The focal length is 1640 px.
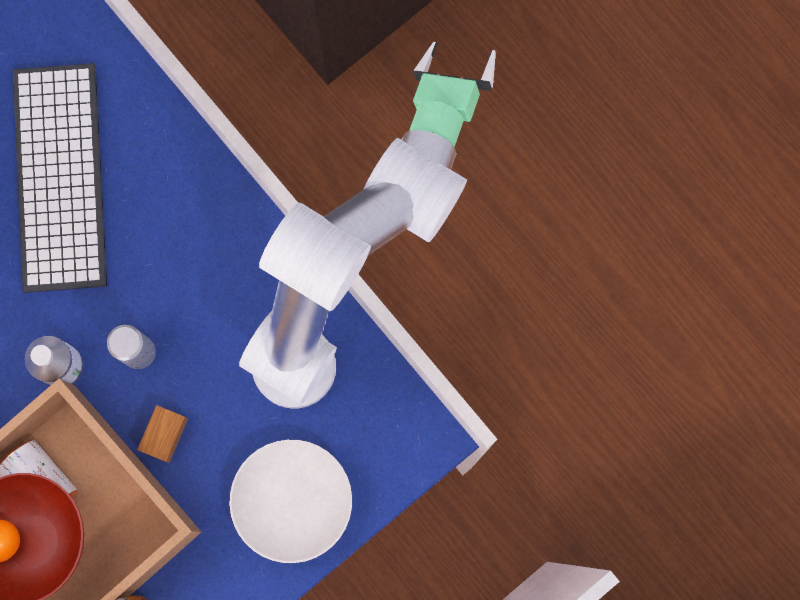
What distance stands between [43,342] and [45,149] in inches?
13.24

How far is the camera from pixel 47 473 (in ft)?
8.058

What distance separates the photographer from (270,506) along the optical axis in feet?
8.242

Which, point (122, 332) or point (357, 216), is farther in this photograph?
point (122, 332)

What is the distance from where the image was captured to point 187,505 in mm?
2517

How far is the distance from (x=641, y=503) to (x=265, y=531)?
1.180m

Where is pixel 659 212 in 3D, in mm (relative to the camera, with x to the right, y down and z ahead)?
(557, -188, 3530)

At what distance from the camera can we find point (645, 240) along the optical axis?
3521 millimetres

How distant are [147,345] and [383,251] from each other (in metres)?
1.121

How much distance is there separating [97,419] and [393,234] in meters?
0.608

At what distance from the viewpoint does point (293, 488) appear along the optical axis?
2516mm

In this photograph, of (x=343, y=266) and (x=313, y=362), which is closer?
(x=343, y=266)

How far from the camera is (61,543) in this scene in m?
2.426

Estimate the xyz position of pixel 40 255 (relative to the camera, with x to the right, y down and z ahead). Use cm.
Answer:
(-55.9, -6.9, 255.7)

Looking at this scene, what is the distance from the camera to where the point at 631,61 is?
3579 mm

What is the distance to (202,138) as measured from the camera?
2601 mm

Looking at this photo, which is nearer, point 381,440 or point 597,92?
point 381,440
